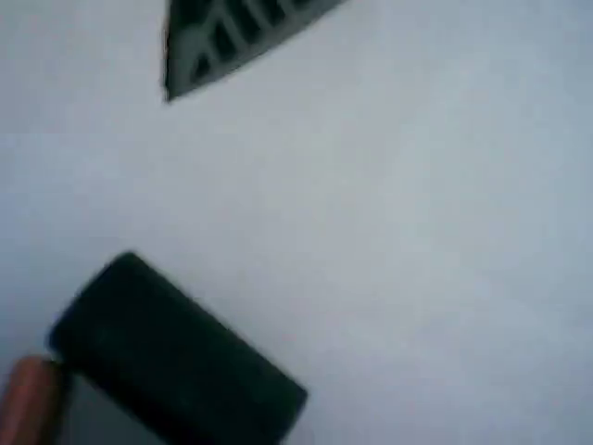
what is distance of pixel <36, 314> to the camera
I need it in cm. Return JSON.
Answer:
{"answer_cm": 20.8}
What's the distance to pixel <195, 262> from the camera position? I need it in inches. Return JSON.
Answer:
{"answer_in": 7.6}
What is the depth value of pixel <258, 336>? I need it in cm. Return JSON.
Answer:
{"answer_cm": 20.4}
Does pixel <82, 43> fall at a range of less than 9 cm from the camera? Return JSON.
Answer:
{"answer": false}
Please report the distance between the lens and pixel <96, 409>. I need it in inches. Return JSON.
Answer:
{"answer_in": 8.8}
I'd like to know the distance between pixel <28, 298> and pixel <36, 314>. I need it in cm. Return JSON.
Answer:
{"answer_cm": 0.9}
